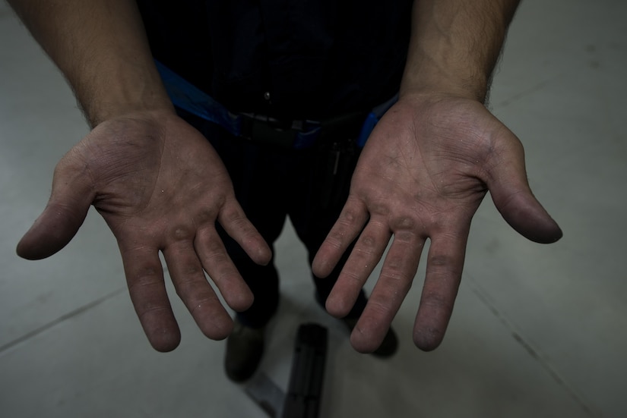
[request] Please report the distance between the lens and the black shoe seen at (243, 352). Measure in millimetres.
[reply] 1751 millimetres.
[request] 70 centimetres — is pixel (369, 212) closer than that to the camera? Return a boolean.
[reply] False
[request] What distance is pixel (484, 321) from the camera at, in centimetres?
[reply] 186.9 centimetres.
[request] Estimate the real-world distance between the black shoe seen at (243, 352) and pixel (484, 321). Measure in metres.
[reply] 0.858 metres.
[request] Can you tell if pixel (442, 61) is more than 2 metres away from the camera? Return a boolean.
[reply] False
